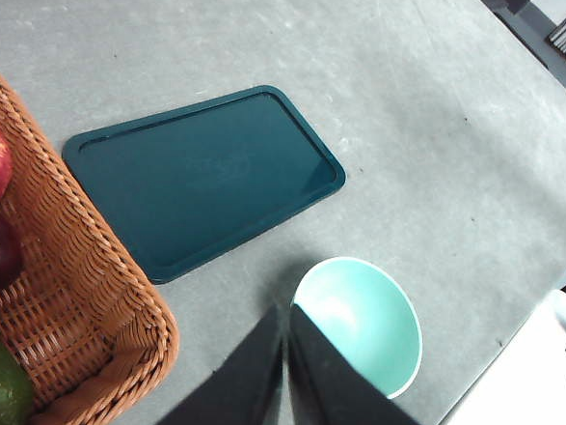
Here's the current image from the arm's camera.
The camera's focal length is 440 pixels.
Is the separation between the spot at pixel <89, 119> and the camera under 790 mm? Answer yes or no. Yes.
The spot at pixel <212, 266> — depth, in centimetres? 40.1
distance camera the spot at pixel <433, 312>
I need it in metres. 0.469
